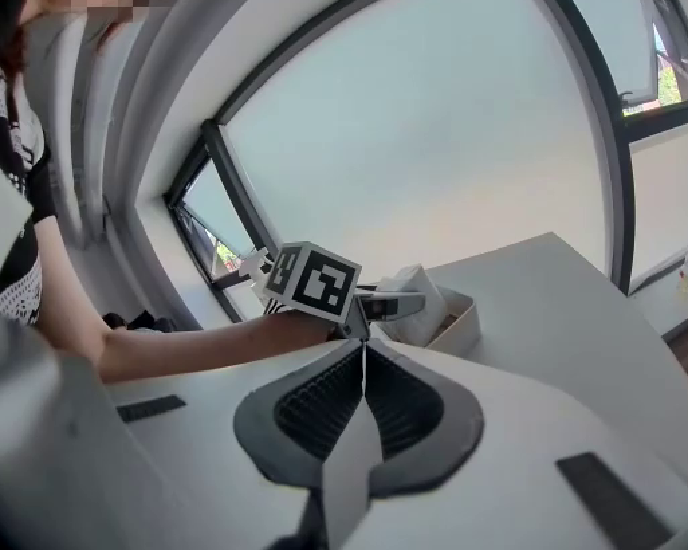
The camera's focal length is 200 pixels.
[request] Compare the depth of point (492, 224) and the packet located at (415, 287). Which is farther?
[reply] point (492, 224)
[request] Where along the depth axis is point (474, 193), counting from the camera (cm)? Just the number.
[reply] 63.0
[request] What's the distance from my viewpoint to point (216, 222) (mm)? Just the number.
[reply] 1446
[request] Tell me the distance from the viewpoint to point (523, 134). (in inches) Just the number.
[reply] 17.4
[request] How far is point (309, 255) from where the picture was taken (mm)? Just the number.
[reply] 207
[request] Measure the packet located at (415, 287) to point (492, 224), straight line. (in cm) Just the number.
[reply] 64.0
